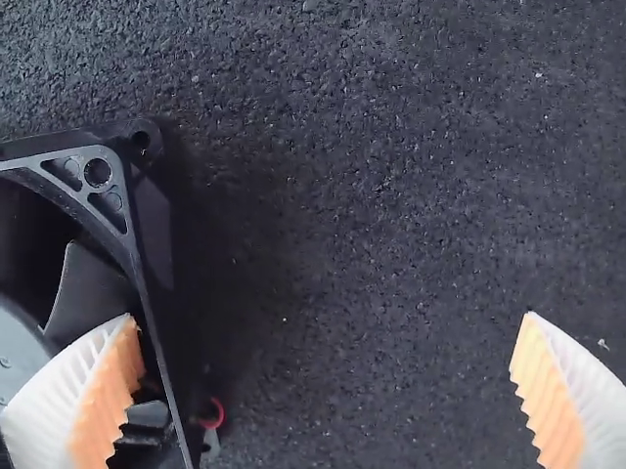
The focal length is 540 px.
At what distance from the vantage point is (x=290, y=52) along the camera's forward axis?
10.3cm

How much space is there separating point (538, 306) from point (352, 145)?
0.208 ft

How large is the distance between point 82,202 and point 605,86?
115 mm

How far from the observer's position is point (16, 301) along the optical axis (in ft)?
0.298

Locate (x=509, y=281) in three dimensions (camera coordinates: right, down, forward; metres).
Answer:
(0.046, 0.009, 0.124)

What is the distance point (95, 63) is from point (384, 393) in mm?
107

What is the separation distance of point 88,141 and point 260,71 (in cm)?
4.0

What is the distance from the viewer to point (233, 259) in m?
0.119

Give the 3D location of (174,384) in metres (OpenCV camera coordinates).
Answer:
(-0.028, 0.027, 0.098)

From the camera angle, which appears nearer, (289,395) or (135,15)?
(135,15)

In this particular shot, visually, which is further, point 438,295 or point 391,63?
point 438,295

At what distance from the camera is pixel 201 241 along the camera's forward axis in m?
0.117

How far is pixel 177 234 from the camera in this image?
0.381 ft

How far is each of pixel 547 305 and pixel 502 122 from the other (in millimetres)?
50

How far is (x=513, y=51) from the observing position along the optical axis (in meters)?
0.104

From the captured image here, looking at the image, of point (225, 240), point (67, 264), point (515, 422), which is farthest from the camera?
point (515, 422)

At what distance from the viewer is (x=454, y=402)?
5.42 inches

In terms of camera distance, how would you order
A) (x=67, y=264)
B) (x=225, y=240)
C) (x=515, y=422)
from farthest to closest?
(x=515, y=422)
(x=225, y=240)
(x=67, y=264)

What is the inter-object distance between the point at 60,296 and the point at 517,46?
0.110 metres

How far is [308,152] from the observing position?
0.365ft

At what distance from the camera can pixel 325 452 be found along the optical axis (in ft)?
0.467

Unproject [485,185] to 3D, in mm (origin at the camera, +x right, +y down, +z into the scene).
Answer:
(37, -14, 115)

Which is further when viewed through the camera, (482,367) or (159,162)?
(482,367)
